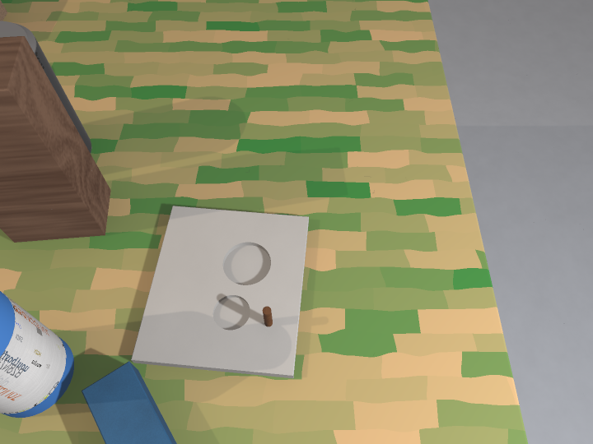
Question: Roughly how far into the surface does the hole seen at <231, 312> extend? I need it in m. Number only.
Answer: 0.004

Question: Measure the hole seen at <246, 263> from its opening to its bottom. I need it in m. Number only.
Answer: 0.005

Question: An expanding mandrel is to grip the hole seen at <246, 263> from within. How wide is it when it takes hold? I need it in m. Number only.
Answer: 0.038

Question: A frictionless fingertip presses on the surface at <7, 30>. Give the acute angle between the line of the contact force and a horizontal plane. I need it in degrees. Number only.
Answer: 90

